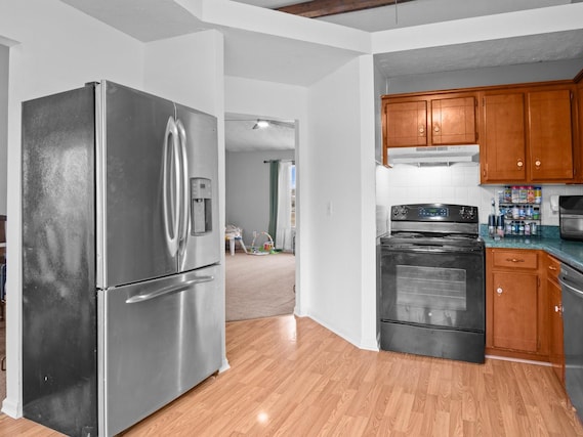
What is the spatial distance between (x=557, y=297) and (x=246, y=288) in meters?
3.93

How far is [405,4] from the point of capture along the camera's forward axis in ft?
10.6

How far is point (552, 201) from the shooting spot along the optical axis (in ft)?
10.8

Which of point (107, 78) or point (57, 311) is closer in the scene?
point (57, 311)

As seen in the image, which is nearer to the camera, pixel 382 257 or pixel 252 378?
pixel 252 378

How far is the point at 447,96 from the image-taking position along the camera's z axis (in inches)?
127

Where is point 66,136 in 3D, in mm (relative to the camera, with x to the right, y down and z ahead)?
(-1164, -423, 1958)

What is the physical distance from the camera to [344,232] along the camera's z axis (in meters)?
3.43

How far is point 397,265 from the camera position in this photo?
3.04 m

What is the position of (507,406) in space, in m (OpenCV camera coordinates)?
(1.28, 1.12, 2.22)

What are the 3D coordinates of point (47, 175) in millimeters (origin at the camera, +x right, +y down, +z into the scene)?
(-1306, -230, 2030)

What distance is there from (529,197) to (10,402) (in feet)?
13.4

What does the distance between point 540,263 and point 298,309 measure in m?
2.30

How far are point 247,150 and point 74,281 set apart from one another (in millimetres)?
8424

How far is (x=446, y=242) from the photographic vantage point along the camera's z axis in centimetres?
290

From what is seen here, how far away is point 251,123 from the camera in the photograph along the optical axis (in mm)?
7117

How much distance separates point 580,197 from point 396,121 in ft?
5.19

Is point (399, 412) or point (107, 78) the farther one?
point (107, 78)

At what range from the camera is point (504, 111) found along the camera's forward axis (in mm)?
3098

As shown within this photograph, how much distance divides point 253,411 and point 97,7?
268cm

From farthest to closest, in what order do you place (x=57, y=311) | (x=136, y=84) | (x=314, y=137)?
1. (x=314, y=137)
2. (x=136, y=84)
3. (x=57, y=311)

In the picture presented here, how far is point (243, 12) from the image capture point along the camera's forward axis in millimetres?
2635

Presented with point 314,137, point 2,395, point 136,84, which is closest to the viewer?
point 2,395
